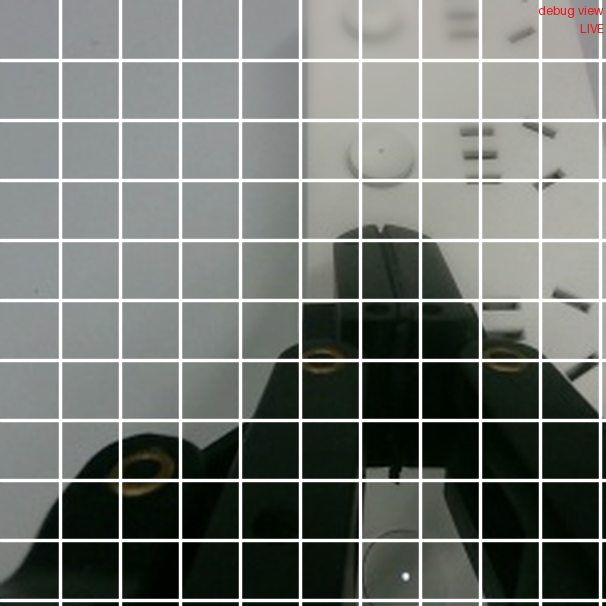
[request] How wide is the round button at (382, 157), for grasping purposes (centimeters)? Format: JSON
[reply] {"estimate_cm": 1.5}
